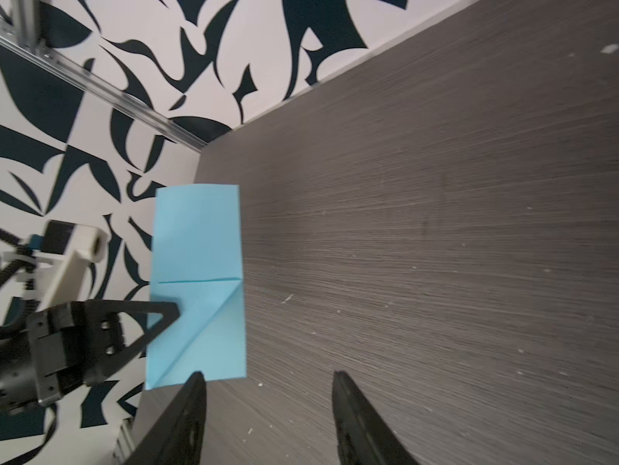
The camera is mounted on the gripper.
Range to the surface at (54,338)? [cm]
16.7 cm.
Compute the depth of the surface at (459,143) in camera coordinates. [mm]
278 mm.
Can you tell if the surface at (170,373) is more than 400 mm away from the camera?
No.
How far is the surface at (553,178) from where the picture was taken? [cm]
22.8 cm.
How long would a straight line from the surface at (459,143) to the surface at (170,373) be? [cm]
34.7 cm.
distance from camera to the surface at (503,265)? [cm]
23.0 cm.
